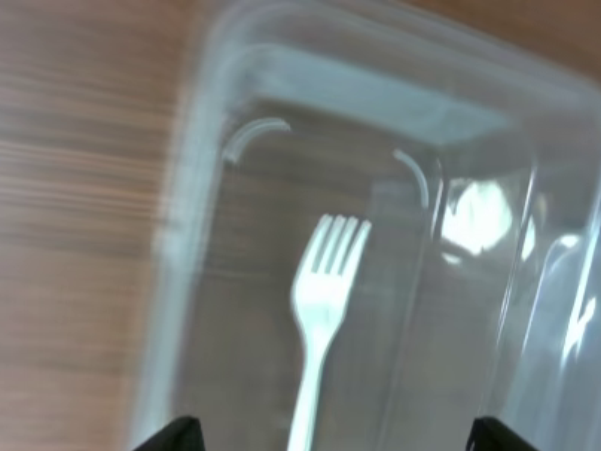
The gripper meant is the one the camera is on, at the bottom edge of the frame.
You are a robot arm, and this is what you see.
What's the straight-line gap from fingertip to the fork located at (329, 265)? It's 14.5 cm.
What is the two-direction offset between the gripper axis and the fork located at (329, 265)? It's 0.6 cm to the left and 3.0 cm down in the gripper's frame.
